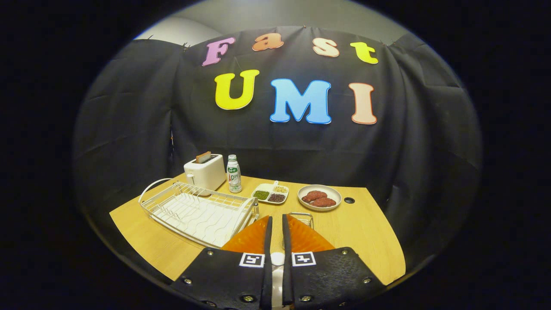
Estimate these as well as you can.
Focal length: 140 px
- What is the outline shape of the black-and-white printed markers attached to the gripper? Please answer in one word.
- Square
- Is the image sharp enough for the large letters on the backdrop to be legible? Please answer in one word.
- Yes
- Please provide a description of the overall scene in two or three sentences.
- A wooden table stands before a black fabric backdrop decorated with large colourful letters. On the table are a white toaster, a wire dish rack, a bottle, a divided dish and a plate holding reddish-brown items. The two jaws of a gripper extend into view from the bottom of the circular, wide-angle image.
- Ranking the small bottle at column 233, row 173 and the light wooden table at column 370, row 232 by distance from the camera, which comes out farther?
- The small bottle.
